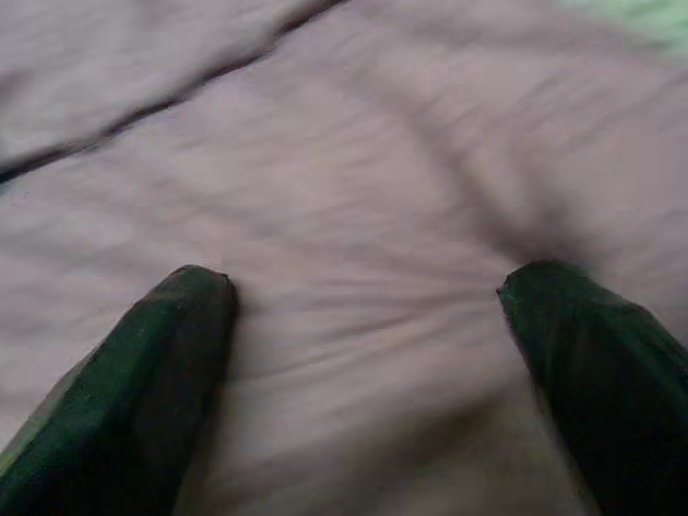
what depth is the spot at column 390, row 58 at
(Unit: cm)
11.1 centimeters.
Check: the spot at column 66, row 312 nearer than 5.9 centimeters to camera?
No.
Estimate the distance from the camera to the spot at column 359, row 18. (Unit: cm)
11.6 centimeters.
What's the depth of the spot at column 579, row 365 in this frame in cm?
7.3 centimeters.
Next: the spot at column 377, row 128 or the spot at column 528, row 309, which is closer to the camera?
The spot at column 528, row 309.
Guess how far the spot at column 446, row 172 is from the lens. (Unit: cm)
9.9 centimeters.
